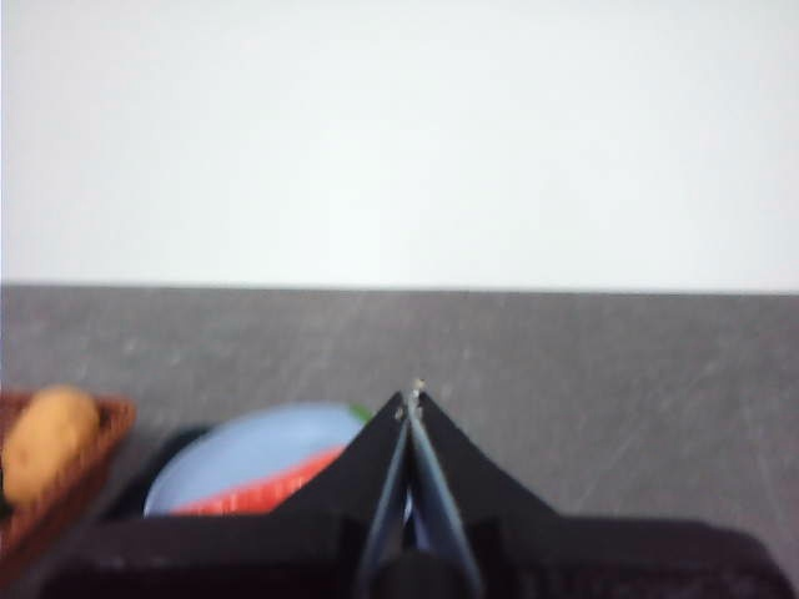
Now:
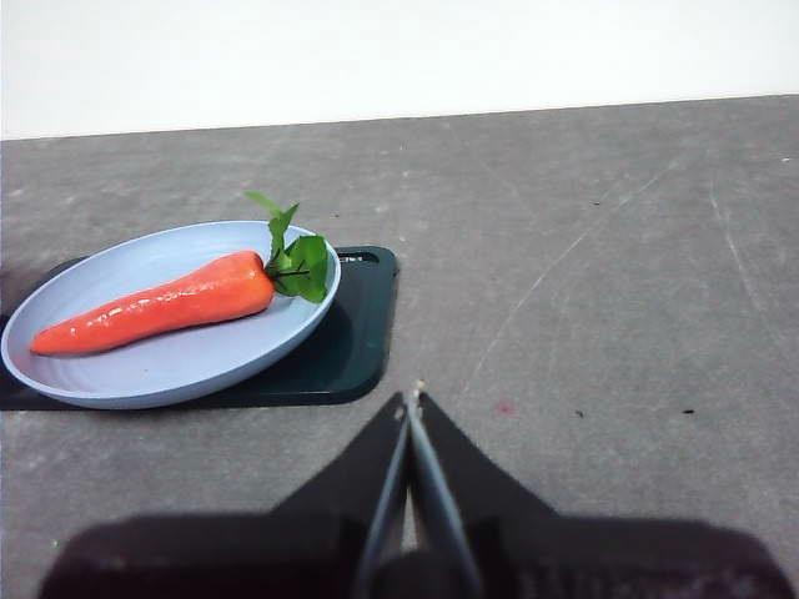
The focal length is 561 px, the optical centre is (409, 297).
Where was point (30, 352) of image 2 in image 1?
hidden
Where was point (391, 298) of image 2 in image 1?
hidden
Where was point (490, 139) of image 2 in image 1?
[540, 321]
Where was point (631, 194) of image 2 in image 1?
[671, 397]
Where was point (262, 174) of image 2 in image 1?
[340, 344]
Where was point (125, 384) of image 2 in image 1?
hidden
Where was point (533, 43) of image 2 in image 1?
[580, 238]
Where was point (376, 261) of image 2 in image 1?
hidden
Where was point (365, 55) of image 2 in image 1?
[432, 239]
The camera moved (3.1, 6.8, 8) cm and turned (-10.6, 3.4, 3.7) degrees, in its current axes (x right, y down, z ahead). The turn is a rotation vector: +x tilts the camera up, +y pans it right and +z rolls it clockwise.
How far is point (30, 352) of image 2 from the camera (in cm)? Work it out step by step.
In image 1: hidden, so can't triangulate
Estimated depth ≈ 32.1 cm
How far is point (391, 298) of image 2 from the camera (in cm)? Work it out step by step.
In image 1: hidden, so can't triangulate
Estimated depth ≈ 37.0 cm
